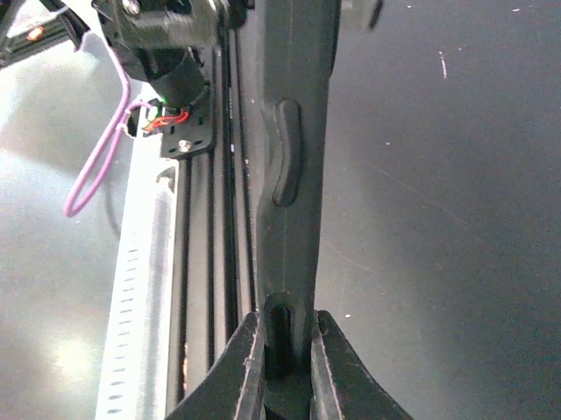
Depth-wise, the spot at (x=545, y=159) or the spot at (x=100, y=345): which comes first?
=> The spot at (x=545, y=159)
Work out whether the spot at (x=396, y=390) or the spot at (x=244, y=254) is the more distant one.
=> The spot at (x=244, y=254)
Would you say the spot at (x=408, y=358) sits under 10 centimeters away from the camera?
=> No
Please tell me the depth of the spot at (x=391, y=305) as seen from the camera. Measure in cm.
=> Roughly 27.2 centimeters
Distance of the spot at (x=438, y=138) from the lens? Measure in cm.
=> Roughly 32.8 centimeters
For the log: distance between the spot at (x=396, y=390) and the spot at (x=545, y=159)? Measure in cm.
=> Roughly 22.7 centimeters
